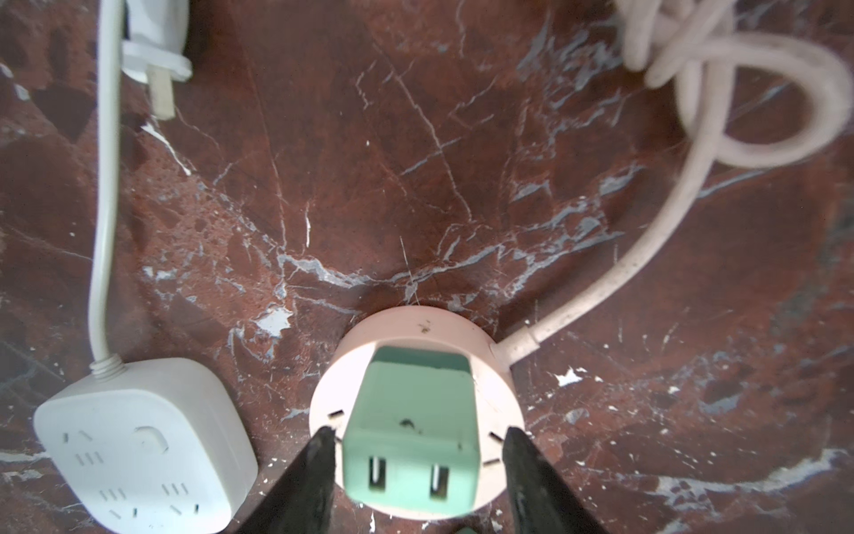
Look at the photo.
### In the horizontal range covered by the white power strip located at (143, 438) and the plug located at (410, 447), is the plug located at (410, 447) at the right or left end?
right

### Suppose a robot drags the white power strip located at (143, 438) a little to the right. Relative to the image, is that away from the centre or toward the centre?
toward the centre

